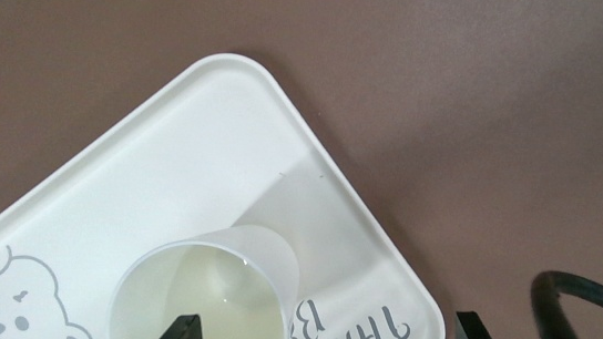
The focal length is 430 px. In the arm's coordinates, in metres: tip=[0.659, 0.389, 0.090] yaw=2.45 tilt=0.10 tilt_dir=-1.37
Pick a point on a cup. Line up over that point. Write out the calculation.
Cup: at (234, 275)
Where the gripper would land: (348, 257)
Offset right in the picture ≈ -0.069 m
Offset up in the picture ≈ -0.011 m
Picture right, in the arm's axes = (cos(yaw), sin(yaw)) = (cos(2.45), sin(2.45)) = (-0.770, 0.638)
Picture up, in the arm's axes = (-sin(yaw), cos(yaw)) = (-0.638, -0.770)
Move = offset right × picture right + offset up × picture up = -0.069 × (-0.770, 0.638) + (-0.011) × (-0.638, -0.770) = (0.060, -0.036) m
Goal = tip + move = (0.659, 0.389) + (0.060, -0.036) = (0.719, 0.353) m
Length of the move = √(0.060² + (-0.036)²) = 0.070 m
Lined up already (within 0.02 m)? 0.070 ≥ 0.02, so no
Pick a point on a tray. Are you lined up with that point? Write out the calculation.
Tray: at (216, 153)
Where the gripper would land: (348, 257)
Offset right in the picture ≈ -0.077 m
Offset up in the picture ≈ 0.062 m
Picture right, in the arm's axes = (cos(yaw), sin(yaw)) = (cos(2.45), sin(2.45)) = (-0.770, 0.638)
Picture up, in the arm's axes = (-sin(yaw), cos(yaw)) = (-0.638, -0.770)
Move = offset right × picture right + offset up × picture up = -0.077 × (-0.770, 0.638) + 0.062 × (-0.638, -0.770) = (0.020, -0.097) m
Goal = tip + move = (0.659, 0.389) + (0.020, -0.097) = (0.679, 0.292) m
Length of the move = √(0.020² + (-0.097)²) = 0.099 m
Lined up (within 0.02 m)? 0.099 ≥ 0.02, so no
